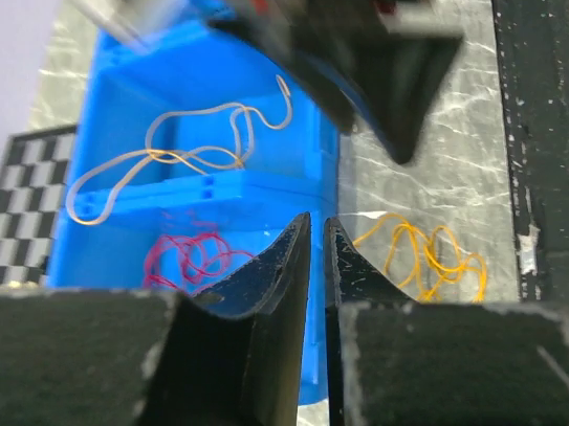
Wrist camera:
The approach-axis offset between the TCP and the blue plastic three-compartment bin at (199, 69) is 26.3 cm.
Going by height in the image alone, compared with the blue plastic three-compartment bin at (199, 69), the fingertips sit lower.
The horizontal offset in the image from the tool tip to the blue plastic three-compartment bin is 13.3 cm left.
